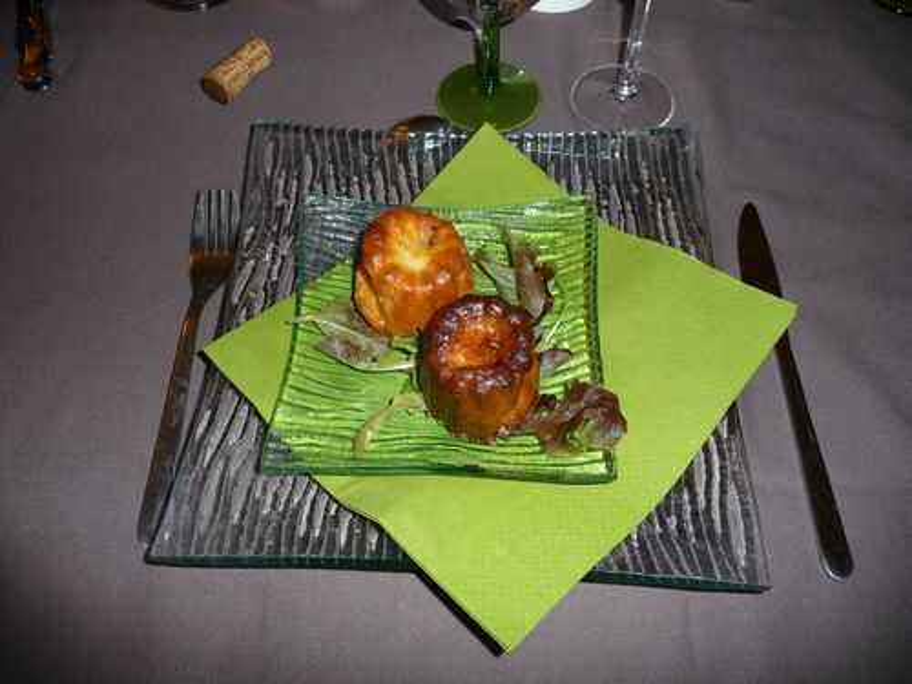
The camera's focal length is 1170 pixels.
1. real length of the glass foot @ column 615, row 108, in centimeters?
It measures roughly 6.3 centimeters.
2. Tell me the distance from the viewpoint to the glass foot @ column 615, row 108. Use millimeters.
About 710 millimeters from the camera.
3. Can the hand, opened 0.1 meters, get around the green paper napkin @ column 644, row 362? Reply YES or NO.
NO.
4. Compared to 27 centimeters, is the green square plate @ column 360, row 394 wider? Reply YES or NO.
NO.
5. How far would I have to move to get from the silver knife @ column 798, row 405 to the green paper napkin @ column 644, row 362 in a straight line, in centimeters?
7.7 centimeters
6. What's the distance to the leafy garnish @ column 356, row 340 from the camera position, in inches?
Roughly 22.1 inches from the viewpoint.
